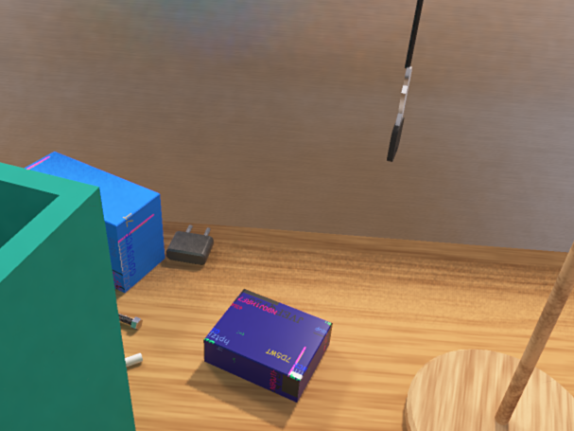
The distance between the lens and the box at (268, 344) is 18.4 inches.
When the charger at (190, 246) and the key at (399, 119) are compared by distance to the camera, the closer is the key.
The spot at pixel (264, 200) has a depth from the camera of 39.1 inches.
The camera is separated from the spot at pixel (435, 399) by 17.8 inches.
